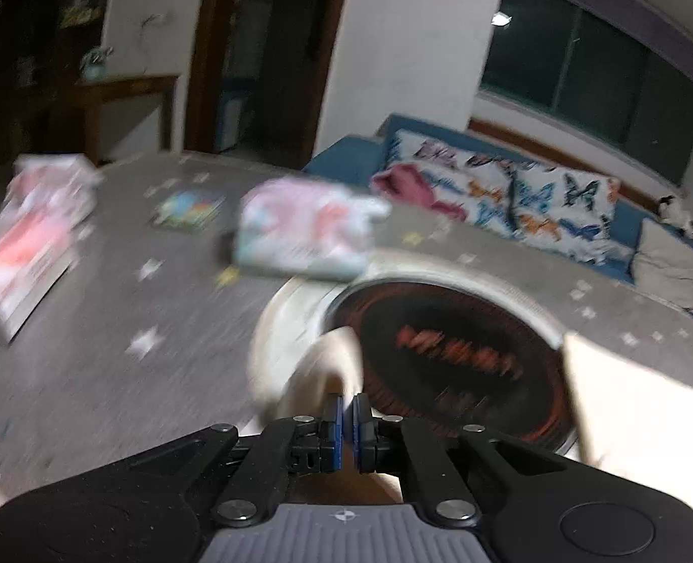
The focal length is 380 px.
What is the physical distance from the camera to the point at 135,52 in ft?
5.670

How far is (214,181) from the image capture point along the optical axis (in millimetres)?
499

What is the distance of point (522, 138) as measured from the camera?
1925 millimetres

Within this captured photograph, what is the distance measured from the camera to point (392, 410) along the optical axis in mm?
227

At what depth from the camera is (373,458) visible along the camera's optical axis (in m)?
0.098

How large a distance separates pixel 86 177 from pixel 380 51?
68.58 inches

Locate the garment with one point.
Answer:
[330, 365]

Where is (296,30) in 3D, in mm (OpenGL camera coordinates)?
(-461, 2375, -2933)

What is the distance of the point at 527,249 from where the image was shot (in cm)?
53.7

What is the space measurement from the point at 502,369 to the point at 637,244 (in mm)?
2070

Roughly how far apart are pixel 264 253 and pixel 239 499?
26.4 cm

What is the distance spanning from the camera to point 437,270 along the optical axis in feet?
1.322

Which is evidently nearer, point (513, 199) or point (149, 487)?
point (149, 487)

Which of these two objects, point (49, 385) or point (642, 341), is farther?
point (642, 341)

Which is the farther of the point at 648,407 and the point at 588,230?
the point at 588,230

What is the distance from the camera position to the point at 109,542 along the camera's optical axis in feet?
0.130

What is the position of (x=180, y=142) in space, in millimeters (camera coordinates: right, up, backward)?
(-1009, 870, -2025)

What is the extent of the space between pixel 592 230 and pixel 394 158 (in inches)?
41.99
